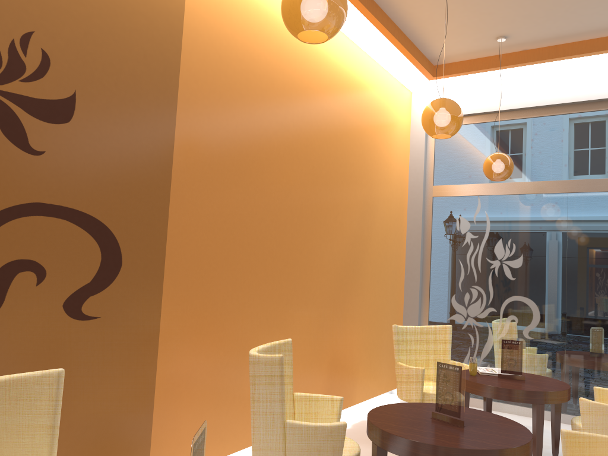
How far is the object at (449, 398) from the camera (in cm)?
292.5
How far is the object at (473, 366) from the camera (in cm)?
441.5
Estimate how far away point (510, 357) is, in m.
4.33
